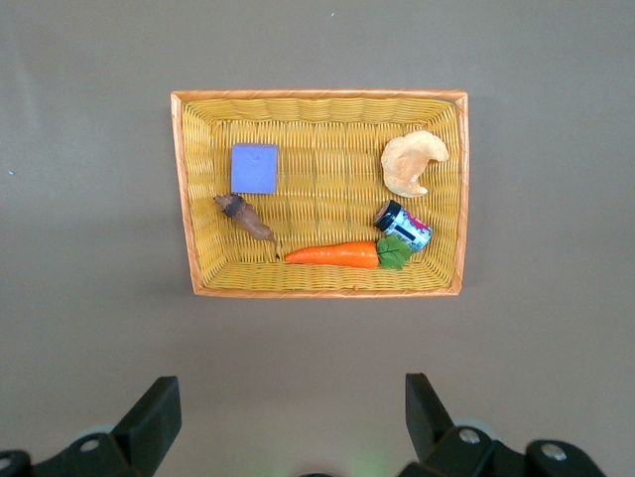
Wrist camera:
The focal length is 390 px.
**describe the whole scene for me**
A yellow woven basket sits on a plain grey surface, with a blue block, a brown mouse-like toy, a carrot, a croissant-shaped item and a small dark-lidded container inside. Two black gripper fingers show at the bottom edge of the frame.

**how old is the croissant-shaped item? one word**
Unknown

**How far is the yellow tray near x=198, y=284 located from the surface at x=536, y=25?**
~23.9 inches

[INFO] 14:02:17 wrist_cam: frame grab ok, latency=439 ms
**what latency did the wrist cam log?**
The log shows a latency of 439 ms.

**Which is nearest the camera out of the surface at x=84, y=407 and the surface at x=536, y=25?**
the surface at x=536, y=25

**Compare the depth of the surface at x=575, y=452 and the surface at x=251, y=445. Which is farther?**
the surface at x=251, y=445

**whats closer to the camera the yellow tray near x=198, y=284 or the surface at x=562, y=359**
the yellow tray near x=198, y=284

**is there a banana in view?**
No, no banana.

